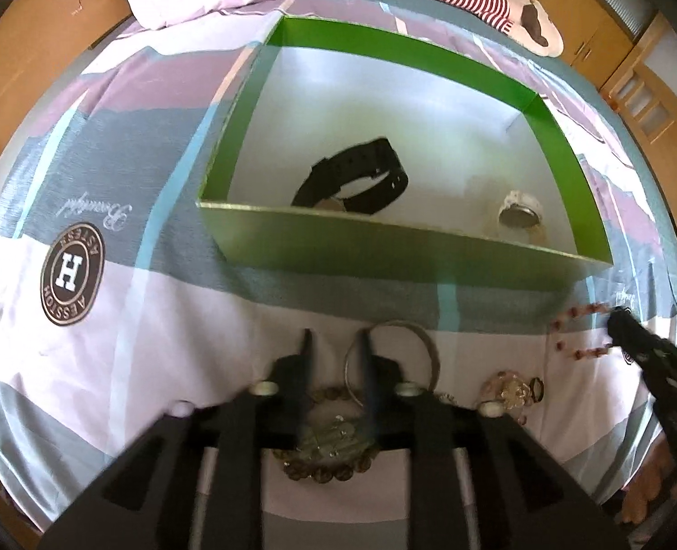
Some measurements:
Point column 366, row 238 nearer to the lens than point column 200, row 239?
yes

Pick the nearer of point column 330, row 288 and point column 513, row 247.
point column 513, row 247

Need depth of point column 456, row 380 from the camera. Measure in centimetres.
approx. 16.4 centimetres

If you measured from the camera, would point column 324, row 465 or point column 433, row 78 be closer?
point column 324, row 465

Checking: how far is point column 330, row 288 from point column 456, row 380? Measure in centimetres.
approx. 10.5 centimetres

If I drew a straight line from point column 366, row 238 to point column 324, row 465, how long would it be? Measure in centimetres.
approx. 12.9 centimetres

